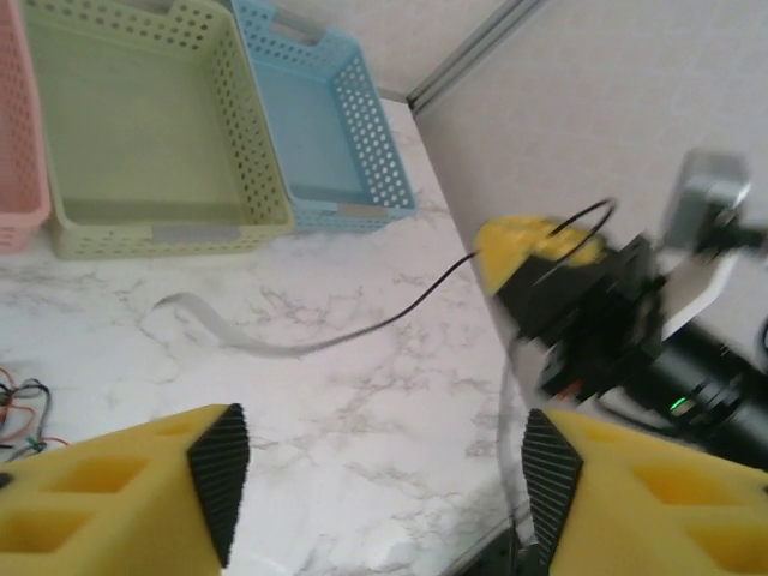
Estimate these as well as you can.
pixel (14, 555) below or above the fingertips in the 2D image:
below
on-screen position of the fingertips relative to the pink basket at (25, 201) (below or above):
below
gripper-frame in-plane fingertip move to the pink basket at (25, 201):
30 centimetres left / 5 centimetres down
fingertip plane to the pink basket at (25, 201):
29 centimetres
